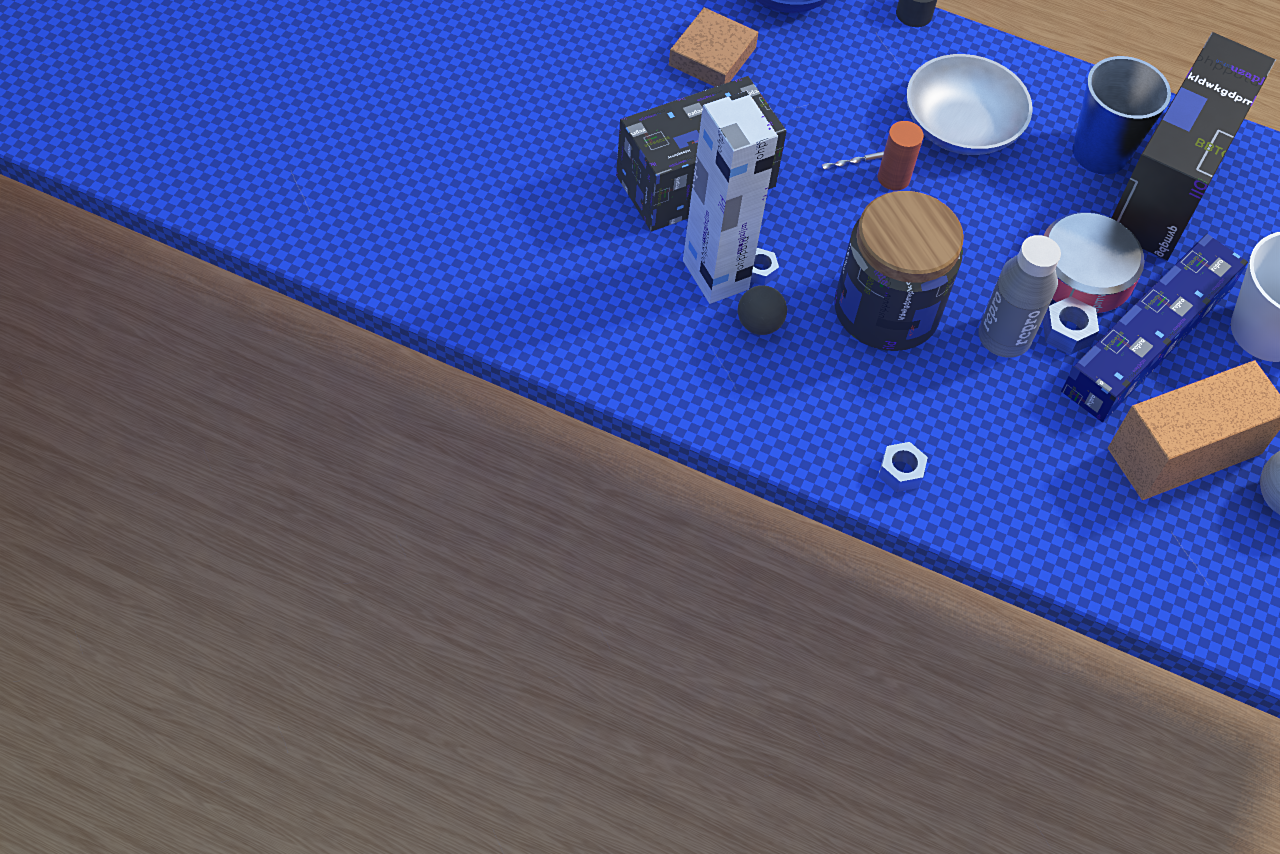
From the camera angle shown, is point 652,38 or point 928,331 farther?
point 652,38

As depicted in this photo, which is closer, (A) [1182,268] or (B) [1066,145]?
(A) [1182,268]

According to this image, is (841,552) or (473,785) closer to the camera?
(473,785)

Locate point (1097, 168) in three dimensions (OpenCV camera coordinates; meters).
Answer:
(0.399, -0.226, 1.447)

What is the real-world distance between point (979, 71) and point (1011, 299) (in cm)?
29.4

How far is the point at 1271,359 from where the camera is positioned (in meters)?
1.354

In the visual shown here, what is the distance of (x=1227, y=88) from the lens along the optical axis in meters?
1.377

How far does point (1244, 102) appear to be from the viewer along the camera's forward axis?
1370mm

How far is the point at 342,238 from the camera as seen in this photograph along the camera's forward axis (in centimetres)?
136.9

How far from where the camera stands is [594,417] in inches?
51.54

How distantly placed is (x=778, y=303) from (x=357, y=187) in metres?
0.373

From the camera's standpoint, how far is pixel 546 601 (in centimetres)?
187.7

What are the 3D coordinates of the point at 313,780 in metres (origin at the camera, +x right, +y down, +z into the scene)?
(-0.345, 0.374, 1.752)

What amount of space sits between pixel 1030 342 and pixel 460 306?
0.461 metres

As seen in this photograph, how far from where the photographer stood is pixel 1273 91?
2.358m

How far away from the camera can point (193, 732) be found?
1.773m

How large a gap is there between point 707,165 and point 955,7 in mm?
1296

